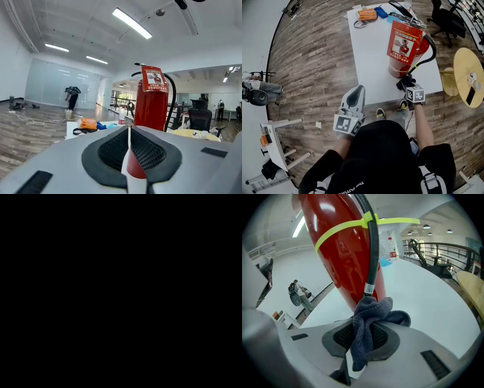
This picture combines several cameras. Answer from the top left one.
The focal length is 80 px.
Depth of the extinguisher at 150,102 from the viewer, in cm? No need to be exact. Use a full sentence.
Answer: The camera sees the extinguisher at 150,102 at a depth of 28 centimeters.
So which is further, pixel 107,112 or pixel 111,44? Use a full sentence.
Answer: Of pixel 107,112 and pixel 111,44, the more remote from the camera is pixel 107,112.
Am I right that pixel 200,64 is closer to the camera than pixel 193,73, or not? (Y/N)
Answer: Y
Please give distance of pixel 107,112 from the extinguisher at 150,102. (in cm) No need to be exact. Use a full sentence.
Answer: The Euclidean distance from pixel 107,112 to the extinguisher at 150,102 measures 497 centimeters.
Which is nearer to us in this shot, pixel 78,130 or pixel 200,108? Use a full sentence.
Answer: In the comparison between pixel 78,130 and pixel 200,108, the closer to the camera is pixel 78,130.
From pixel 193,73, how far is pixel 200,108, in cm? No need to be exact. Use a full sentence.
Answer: A straight line from pixel 193,73 to pixel 200,108 would be 493 centimeters long.
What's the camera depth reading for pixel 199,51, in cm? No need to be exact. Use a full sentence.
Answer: From the viewpoint of this photo, pixel 199,51 is 160 centimeters away.
